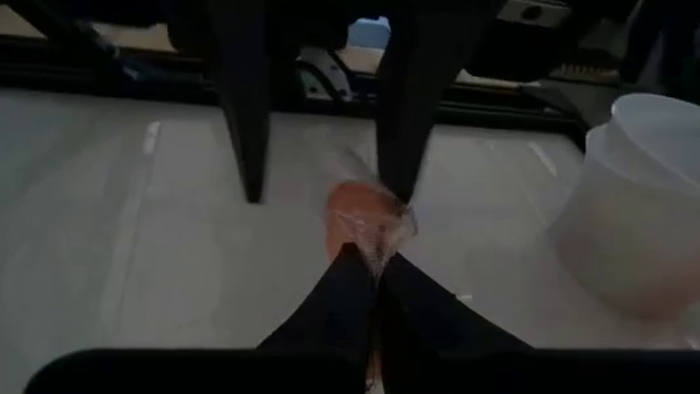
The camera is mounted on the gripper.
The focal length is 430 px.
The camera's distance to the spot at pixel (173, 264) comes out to 26.8 centimeters.
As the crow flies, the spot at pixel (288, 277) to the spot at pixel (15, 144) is 23.5 centimeters.
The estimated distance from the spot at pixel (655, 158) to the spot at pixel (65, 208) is 38.2 centimeters.
